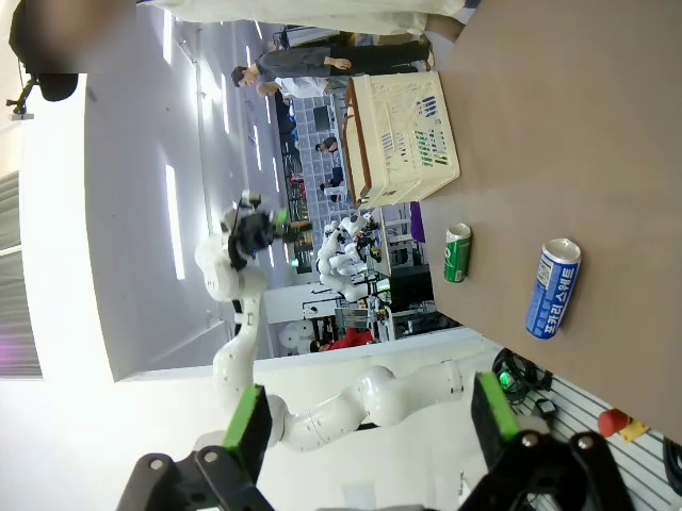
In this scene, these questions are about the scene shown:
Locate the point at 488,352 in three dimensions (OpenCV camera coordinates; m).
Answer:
(0.412, 0.247, 1.010)

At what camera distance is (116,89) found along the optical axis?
217.7 cm

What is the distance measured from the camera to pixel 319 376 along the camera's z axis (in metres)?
1.799

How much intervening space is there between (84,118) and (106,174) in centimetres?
39.3

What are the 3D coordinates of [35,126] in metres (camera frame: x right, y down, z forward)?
(-1.947, -0.886, 1.765)

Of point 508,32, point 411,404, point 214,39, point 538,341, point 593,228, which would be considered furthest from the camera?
point 214,39

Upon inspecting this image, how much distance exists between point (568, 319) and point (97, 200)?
2384 millimetres

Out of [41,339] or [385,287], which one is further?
[385,287]

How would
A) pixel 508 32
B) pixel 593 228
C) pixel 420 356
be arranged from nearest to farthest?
pixel 593 228
pixel 508 32
pixel 420 356

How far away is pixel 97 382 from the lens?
5.939 feet

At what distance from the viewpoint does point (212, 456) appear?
0.091 meters

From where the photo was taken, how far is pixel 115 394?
1804mm

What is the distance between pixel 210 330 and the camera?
333.8cm

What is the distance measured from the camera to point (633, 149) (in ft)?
0.931

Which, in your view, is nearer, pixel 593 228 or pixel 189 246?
pixel 593 228

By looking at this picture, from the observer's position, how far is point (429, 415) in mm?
1831

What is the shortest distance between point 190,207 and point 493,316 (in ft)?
10.391

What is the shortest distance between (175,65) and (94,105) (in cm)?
155.4

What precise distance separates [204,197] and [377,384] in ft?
10.514

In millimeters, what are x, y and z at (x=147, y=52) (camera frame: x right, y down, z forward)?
(-1647, -1802, 2609)

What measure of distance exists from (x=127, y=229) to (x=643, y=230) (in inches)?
103.54

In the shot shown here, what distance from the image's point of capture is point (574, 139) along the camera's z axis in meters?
0.377

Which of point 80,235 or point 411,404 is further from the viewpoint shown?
point 80,235
